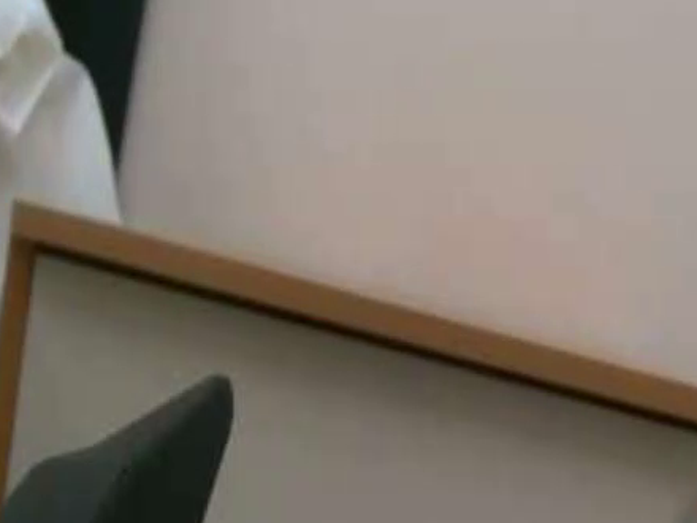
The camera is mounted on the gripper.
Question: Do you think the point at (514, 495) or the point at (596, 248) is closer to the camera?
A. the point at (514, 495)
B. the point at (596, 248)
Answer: A. the point at (514, 495)

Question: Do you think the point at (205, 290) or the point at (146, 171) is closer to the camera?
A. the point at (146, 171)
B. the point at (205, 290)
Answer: B. the point at (205, 290)

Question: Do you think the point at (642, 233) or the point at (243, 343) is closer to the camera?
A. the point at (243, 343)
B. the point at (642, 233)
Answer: A. the point at (243, 343)

